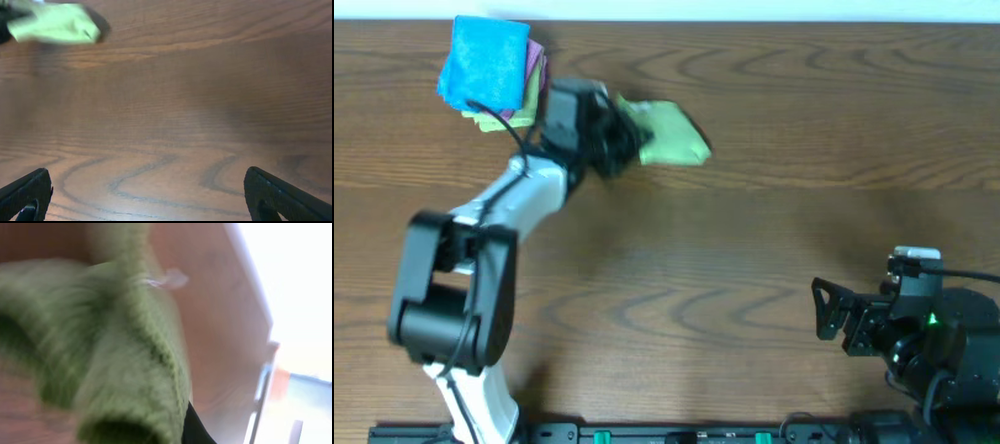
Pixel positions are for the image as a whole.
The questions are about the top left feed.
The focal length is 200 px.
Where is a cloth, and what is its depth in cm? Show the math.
Position in the image: (58, 30)
Edge pixels: (8, 24), (95, 24)
Size in the image = 95 - 8 = 87 px
Physical size ~ 14.9 cm
Distance from the camera = focal length * physical size / size in the image = 200 * 14.9 / 87 = 34.3 cm
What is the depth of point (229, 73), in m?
0.30
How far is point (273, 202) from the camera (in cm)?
7.4
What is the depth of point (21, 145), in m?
0.38
